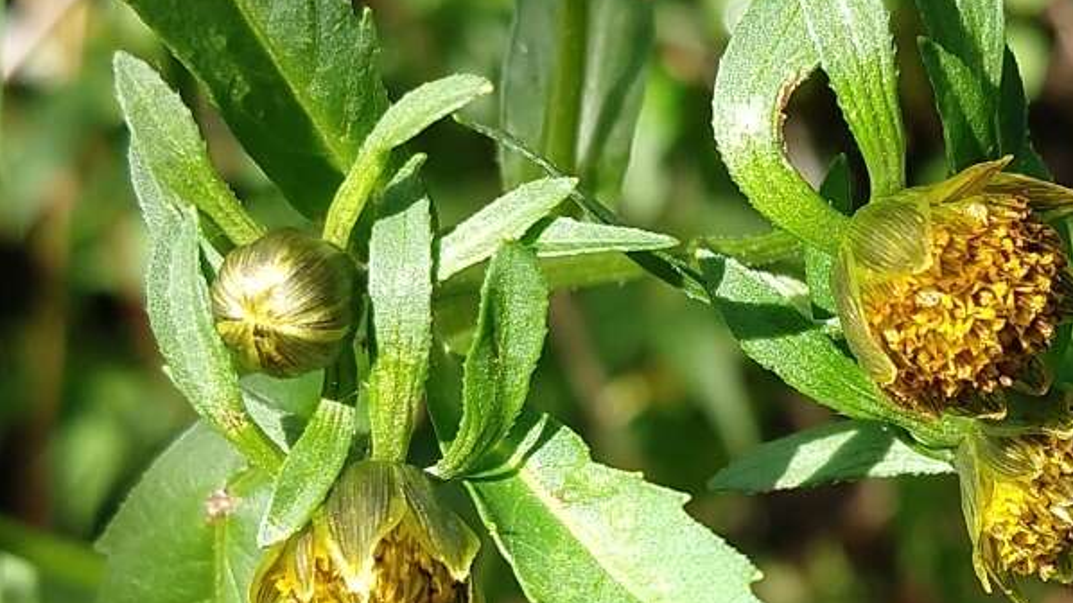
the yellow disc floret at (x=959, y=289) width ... 12 millimeters
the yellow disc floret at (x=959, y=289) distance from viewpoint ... 161 millimeters
